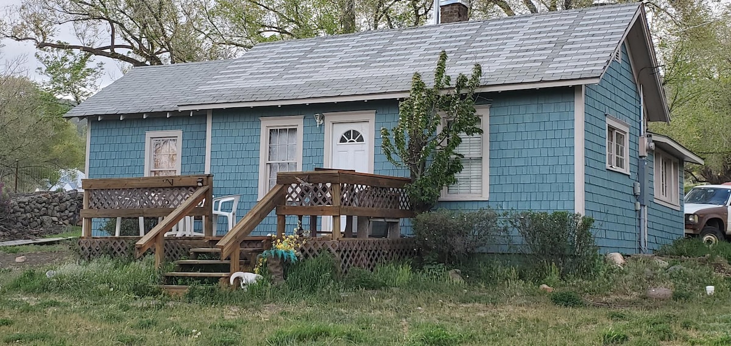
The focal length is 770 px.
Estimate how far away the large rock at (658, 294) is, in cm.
1015.6
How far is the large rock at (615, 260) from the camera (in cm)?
1232.0
